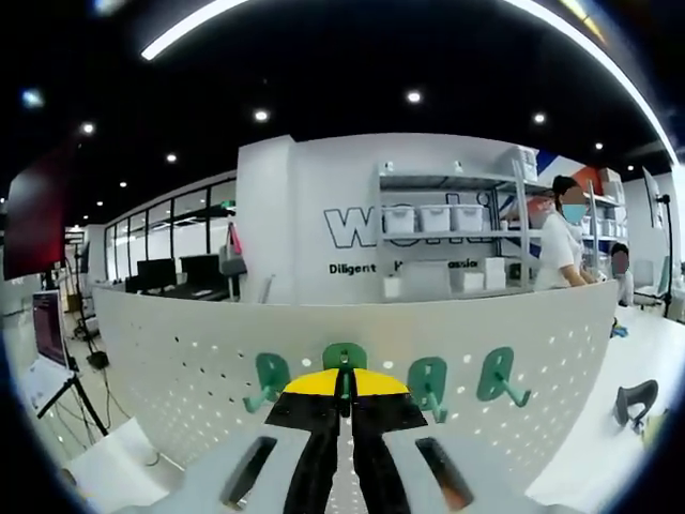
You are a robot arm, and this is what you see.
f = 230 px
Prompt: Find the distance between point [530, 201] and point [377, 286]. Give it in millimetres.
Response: 2248

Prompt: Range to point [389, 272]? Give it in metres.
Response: 2.522

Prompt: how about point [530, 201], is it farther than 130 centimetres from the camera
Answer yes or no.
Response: yes

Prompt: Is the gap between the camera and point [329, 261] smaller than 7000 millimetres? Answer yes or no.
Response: yes

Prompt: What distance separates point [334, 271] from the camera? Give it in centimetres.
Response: 262.1

